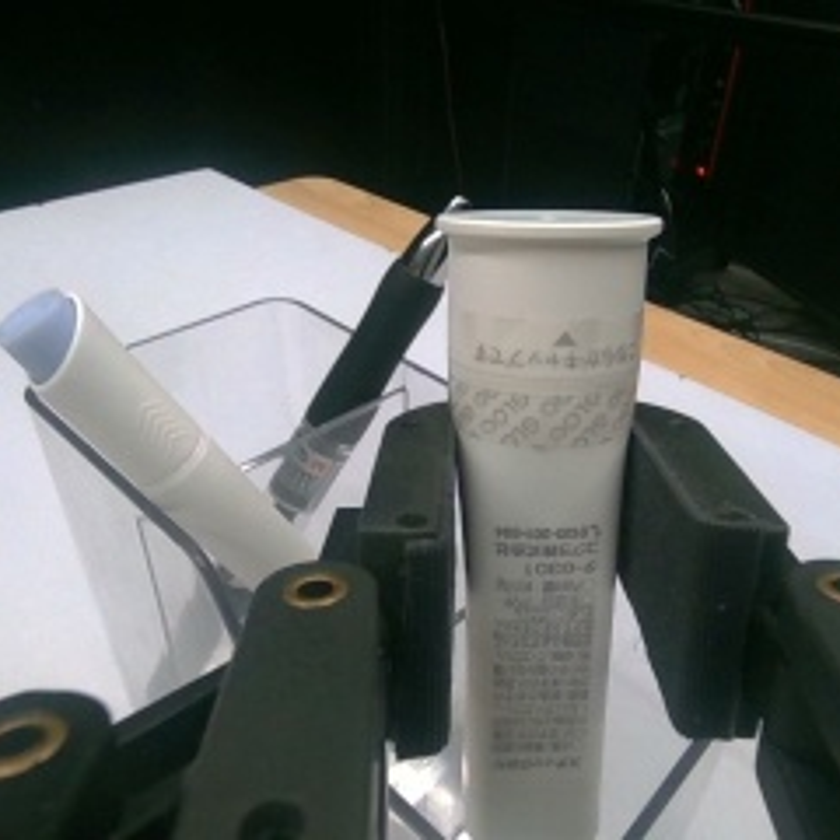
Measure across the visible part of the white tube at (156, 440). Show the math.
Real size ≈ 1.2 cm
Edges: (124, 471), (185, 414)
Size in pixels = √((185 − 124)² + (471 − 414)²) = 83 px
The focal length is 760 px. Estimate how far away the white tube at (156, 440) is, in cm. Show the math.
Depth = focal length × real size ÷ size in pixels = 760 × 1.2 ÷ 83 = 11.0 cm
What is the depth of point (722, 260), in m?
2.139
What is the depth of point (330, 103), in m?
1.254
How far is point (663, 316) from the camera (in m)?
0.458
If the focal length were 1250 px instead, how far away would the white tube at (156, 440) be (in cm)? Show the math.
Depth = focal length × real size ÷ size in pixels = 1250 × 1.2 ÷ 83 = 18.1 cm
